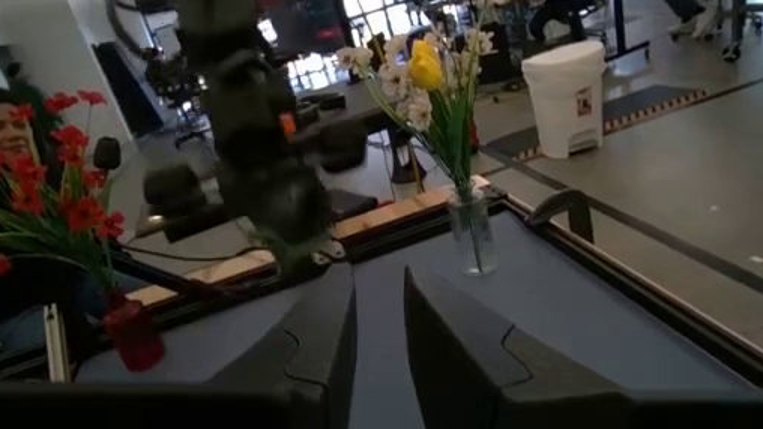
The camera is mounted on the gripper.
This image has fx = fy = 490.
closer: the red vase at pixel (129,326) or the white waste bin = red vase
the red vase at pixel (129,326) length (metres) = 0.13
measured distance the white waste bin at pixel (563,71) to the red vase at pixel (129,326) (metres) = 2.81
